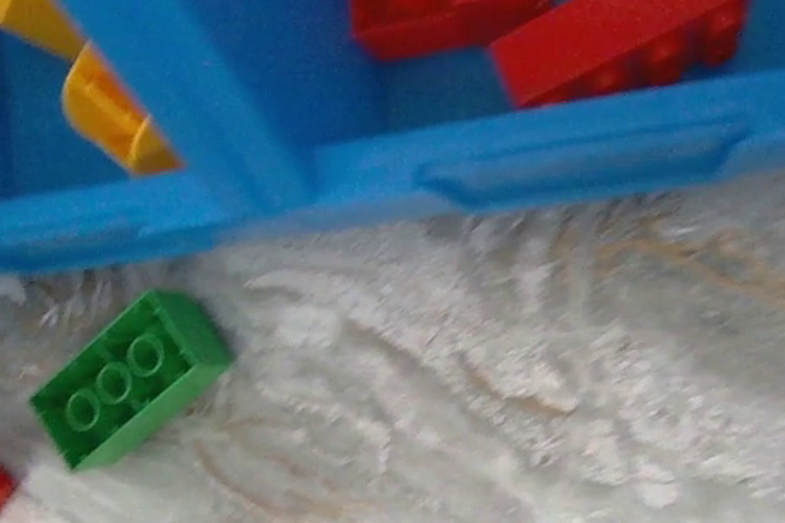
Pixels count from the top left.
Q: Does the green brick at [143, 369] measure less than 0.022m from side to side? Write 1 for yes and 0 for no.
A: 0
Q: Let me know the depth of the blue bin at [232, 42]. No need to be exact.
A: 0.14m
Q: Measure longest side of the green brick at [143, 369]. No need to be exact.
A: 0.07m
